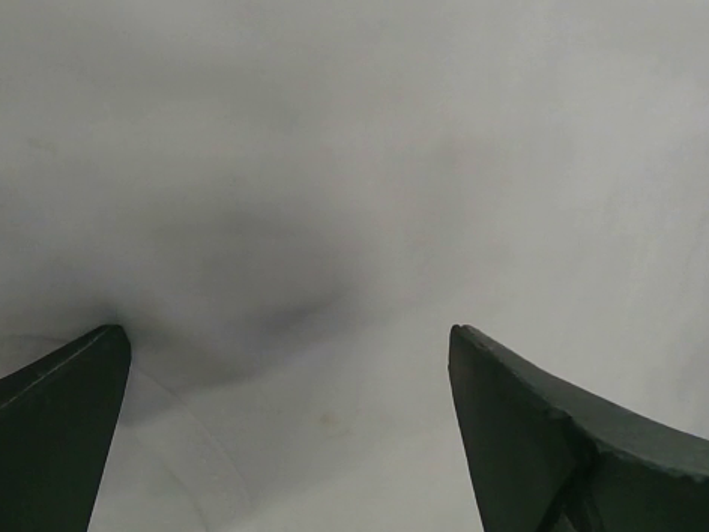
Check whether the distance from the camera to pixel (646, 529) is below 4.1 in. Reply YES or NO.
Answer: YES
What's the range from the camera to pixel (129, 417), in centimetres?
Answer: approx. 15.5 cm
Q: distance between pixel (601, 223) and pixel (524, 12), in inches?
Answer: approx. 3.2 in
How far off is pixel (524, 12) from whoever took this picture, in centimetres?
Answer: approx. 17.6 cm
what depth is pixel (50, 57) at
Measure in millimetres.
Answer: approx. 123 mm
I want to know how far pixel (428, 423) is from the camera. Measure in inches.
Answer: approx. 8.0 in
